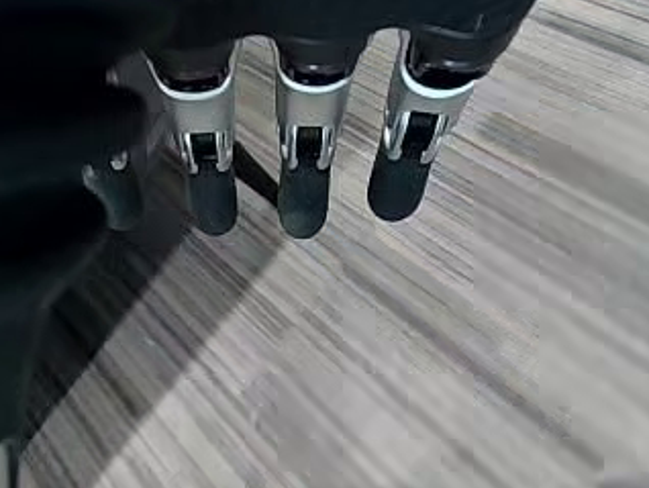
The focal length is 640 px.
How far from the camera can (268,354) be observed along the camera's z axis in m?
0.743

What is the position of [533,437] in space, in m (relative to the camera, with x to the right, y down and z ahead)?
(0.192, 0.178, 0.591)

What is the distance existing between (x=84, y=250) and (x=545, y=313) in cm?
62.1

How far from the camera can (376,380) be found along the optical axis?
26.54 inches

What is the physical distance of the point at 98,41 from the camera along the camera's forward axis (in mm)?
62

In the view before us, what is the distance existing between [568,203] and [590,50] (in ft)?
0.563

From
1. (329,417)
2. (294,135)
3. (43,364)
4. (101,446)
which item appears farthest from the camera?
(43,364)

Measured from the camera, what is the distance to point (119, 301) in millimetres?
878

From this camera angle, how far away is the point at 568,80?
0.741 m

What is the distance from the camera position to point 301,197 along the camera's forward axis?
0.662 ft

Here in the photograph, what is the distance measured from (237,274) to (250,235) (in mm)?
53

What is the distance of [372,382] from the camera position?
0.675 metres

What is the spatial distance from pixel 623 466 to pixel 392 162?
490 mm

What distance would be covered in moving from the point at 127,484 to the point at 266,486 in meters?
0.201

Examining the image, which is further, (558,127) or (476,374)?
(558,127)

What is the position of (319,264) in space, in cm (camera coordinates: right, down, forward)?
(-0.6, 2.5, 76.9)

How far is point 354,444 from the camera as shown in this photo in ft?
2.140

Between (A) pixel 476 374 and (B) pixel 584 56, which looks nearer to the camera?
(A) pixel 476 374

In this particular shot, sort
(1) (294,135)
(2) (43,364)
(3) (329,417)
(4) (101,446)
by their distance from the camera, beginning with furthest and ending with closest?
(2) (43,364) → (4) (101,446) → (3) (329,417) → (1) (294,135)

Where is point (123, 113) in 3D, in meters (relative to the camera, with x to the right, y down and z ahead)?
(-0.021, -0.013, 0.068)

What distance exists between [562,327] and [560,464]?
128 millimetres

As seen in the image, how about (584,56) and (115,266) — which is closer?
(584,56)

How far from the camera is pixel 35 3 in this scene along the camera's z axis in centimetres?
5.4
